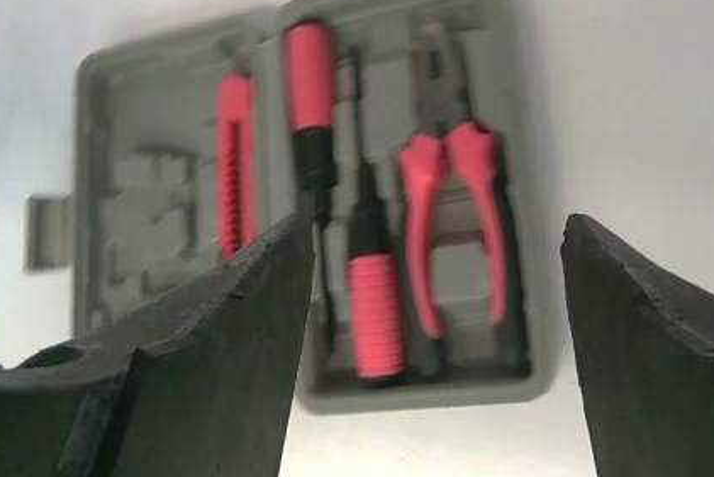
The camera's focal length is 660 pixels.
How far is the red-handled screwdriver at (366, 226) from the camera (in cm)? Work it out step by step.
Actual size ≈ 14.2 cm
Edge pixels: (352, 84), (382, 384)
Apparent size = sqrt((382 - 352)^2 + (384 - 84)^2) = 301 px
Depth = focal length * actual size / apparent size = 660 * 14.2 / 301 = 31.1 cm
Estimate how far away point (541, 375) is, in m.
0.270
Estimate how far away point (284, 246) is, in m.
0.122
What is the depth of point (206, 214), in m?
0.341
